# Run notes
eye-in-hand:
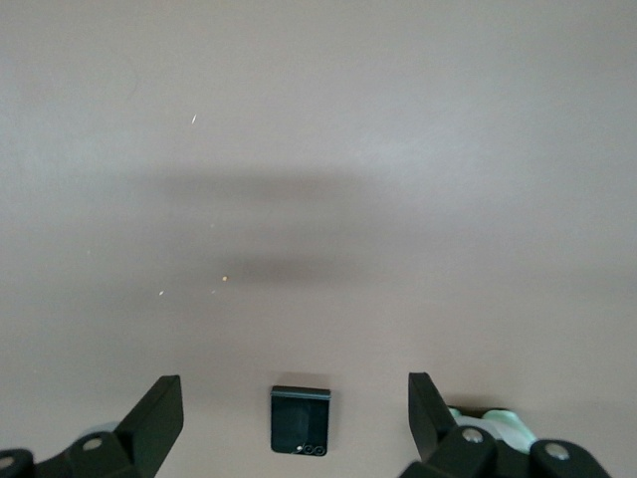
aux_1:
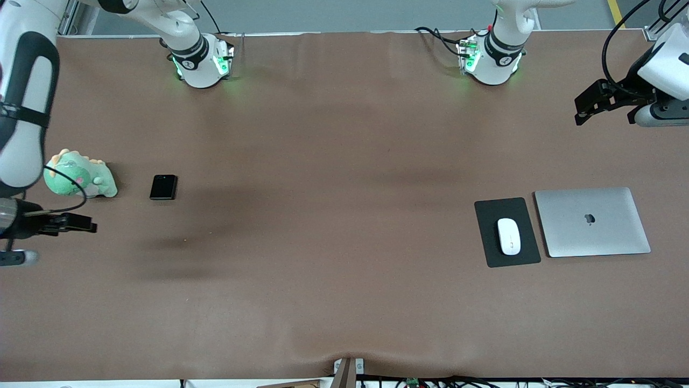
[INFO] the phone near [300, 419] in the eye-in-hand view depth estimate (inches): 18.0
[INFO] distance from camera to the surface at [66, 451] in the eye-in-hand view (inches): 4.0
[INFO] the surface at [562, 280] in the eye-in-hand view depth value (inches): 16.4
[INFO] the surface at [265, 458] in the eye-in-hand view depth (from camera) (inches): 19.2
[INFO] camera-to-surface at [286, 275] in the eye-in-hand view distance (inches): 17.3
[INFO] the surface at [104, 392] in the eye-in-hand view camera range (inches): 19.2
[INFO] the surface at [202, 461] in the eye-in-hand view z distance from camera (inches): 19.5
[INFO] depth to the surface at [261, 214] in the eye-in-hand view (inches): 16.9
